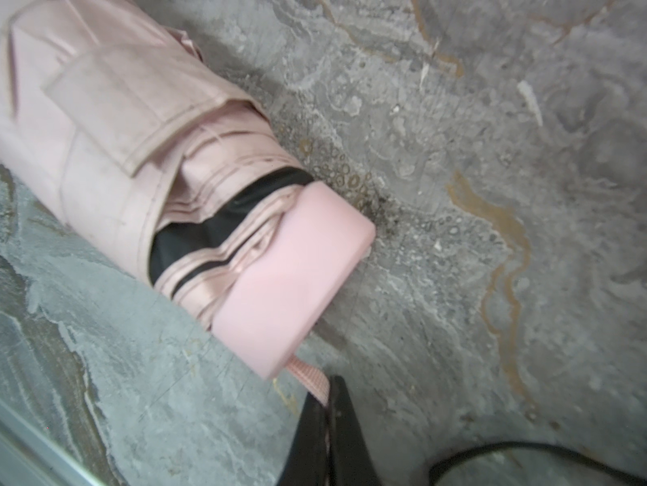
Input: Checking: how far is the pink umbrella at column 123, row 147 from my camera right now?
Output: 6.7 cm
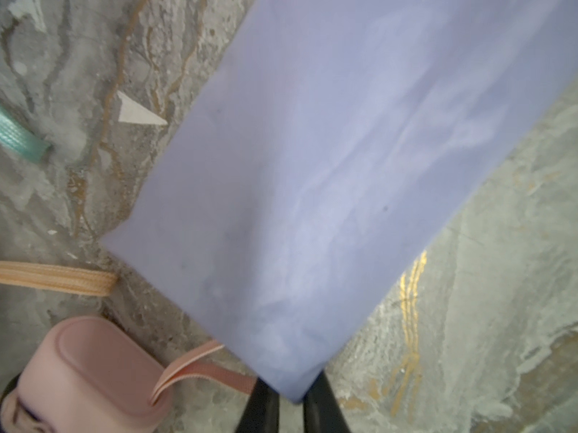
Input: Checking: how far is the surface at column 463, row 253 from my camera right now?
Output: 9.1 cm
